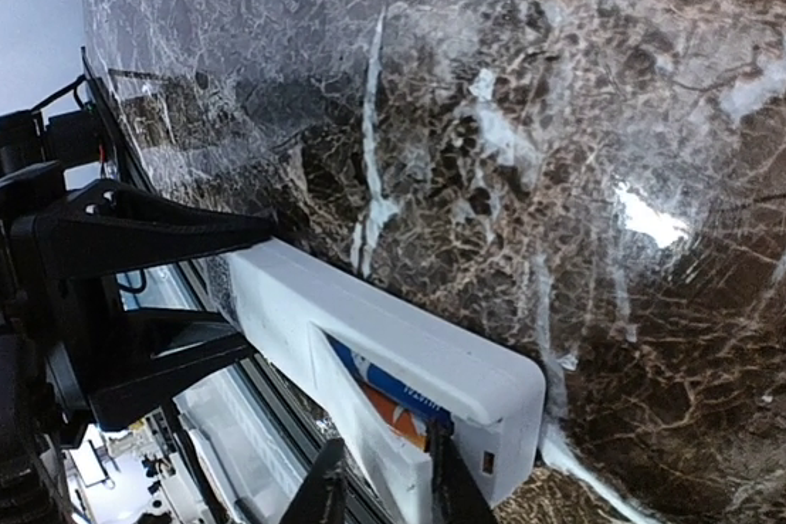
Q: How much further along its pointing direction must the tool tip go to reach the level of the blue battery? [cm]
A: 2.0 centimeters
Q: Aligning with the blue battery. Lateral correction? Vertical correction? [cm]
A: 0.6 centimeters left; 0.7 centimeters up
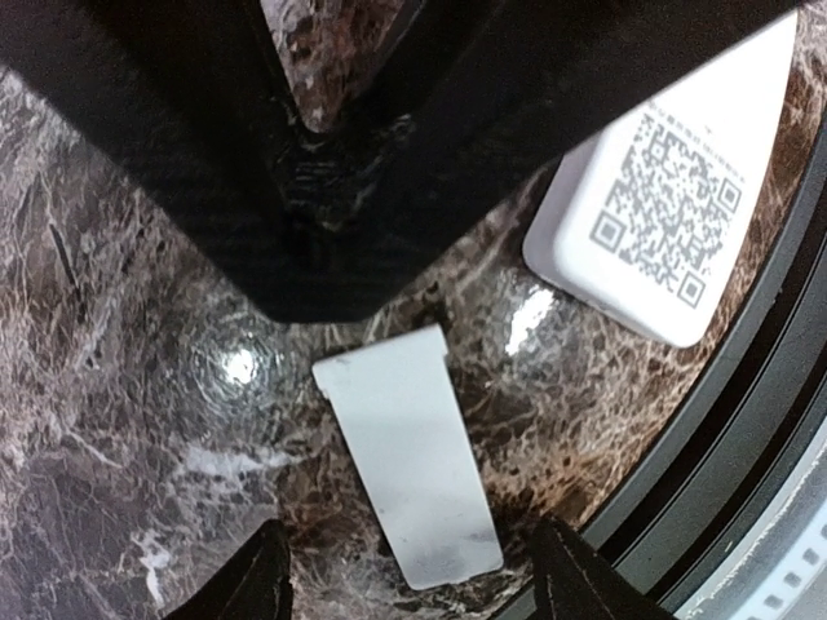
Q: How much further along its pointing direction must the tool tip go to reach the level of the thin white plastic cover at (389, 390)? [cm]
A: 1.1 centimeters
Q: Aligning with the thin white plastic cover at (389, 390). Lateral correction? Vertical correction? [cm]
A: 0.5 centimeters left; 3.7 centimeters up
